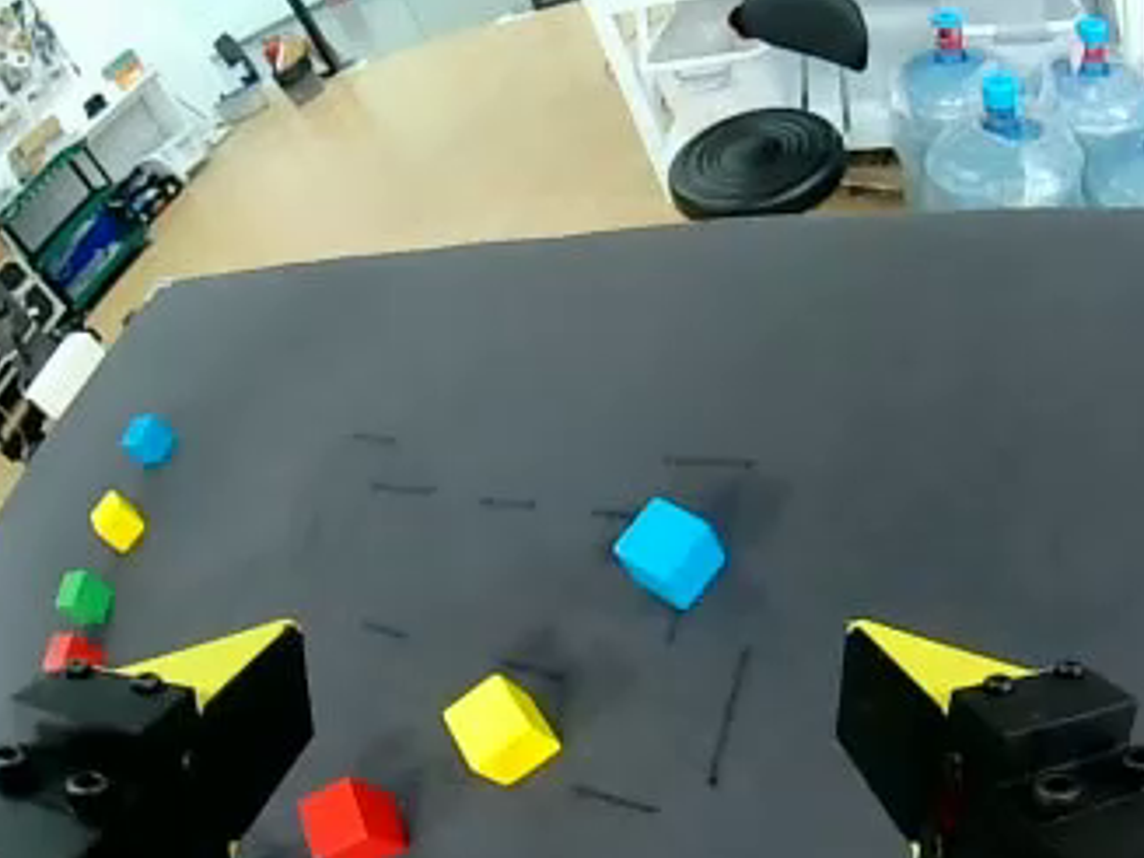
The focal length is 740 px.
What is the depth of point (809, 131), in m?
1.189
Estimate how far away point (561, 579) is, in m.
0.331
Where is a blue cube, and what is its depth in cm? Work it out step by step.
Pixel: (673, 555)
Edges: (631, 522), (709, 581)
Size in the image = √((709 - 631)² + (581 - 522)²) = 98 px
Actual size ≈ 4.1 cm
Depth = focal length × actual size / size in the image = 740 × 4.1 / 98 = 31.0 cm
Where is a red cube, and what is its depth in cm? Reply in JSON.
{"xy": [355, 828], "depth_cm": 24.4}
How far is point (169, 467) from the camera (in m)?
0.525
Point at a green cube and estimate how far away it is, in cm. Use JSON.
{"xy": [82, 600], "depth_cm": 41.9}
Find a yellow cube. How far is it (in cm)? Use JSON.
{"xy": [495, 723], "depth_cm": 25.9}
